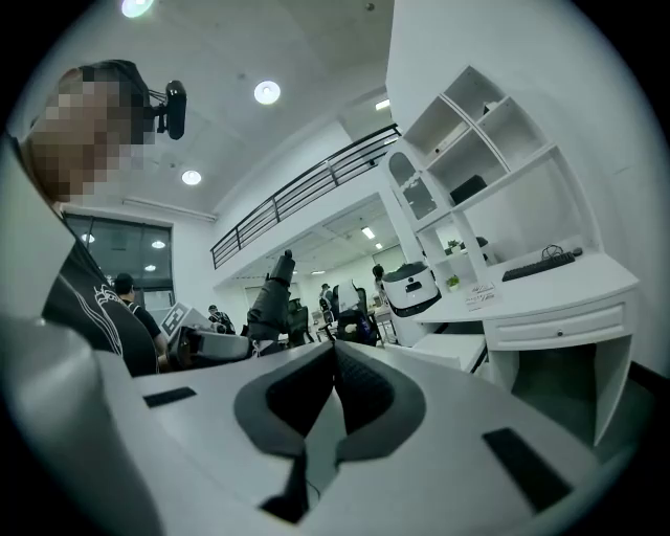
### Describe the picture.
A fisheye view past dark gripper jaws shows a bright room with a white desk and shelves, a keyboard, a railed upper level, and several people, one close by in a cap.

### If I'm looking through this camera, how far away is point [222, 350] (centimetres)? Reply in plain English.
The depth of point [222, 350] is 15 cm.

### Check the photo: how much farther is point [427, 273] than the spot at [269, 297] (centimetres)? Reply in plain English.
The range offset of point [427, 273] beyond the spot at [269, 297] is 124 cm.

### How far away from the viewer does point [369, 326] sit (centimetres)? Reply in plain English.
Relative to the camera, point [369, 326] sits at a depth of 183 cm.

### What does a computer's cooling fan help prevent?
Overheating

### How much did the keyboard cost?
Can't tell from a photo

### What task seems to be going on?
The gripper seems to be held or moved near a white desk, but it isn't clear what it is meant to do.

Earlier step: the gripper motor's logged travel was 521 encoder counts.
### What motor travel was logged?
The logged motor travel was 521 encoder counts.

